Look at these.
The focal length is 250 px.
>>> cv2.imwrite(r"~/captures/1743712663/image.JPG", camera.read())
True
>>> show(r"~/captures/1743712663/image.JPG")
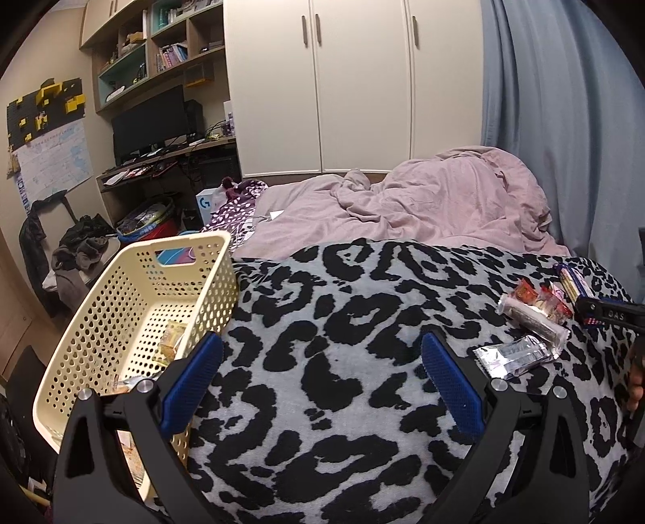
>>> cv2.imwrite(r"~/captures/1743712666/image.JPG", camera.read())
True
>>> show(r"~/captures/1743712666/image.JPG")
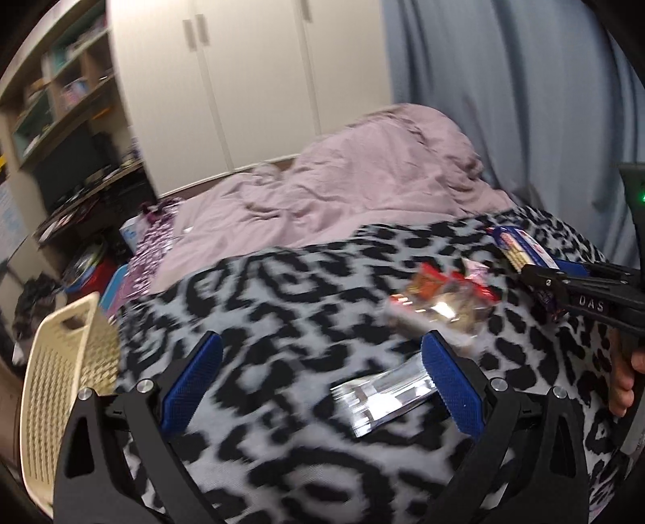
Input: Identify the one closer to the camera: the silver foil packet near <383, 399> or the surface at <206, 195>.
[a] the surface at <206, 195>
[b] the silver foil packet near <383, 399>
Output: b
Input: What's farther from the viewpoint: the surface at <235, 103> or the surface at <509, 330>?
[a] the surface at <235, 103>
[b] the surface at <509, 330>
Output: a
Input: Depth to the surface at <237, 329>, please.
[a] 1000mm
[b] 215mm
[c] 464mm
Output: b
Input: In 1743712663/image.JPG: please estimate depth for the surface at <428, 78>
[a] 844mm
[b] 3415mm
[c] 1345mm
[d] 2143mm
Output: a
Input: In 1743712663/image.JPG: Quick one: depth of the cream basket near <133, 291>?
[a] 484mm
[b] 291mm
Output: b
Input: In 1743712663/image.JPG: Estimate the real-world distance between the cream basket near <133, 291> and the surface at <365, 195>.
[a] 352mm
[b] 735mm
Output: b
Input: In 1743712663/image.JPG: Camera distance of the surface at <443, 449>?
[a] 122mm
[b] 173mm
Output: a
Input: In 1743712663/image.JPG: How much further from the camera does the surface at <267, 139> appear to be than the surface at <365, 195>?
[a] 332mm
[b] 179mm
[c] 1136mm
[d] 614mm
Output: a
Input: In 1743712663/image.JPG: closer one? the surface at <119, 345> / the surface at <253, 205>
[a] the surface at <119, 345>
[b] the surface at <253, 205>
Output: a
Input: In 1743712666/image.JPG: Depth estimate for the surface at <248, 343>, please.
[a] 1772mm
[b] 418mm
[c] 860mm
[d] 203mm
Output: d
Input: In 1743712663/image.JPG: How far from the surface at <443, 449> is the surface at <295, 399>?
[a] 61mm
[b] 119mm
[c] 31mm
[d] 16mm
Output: b
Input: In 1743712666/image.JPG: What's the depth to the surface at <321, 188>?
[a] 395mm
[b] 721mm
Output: b
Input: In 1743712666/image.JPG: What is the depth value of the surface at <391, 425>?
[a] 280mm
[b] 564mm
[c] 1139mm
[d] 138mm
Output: d
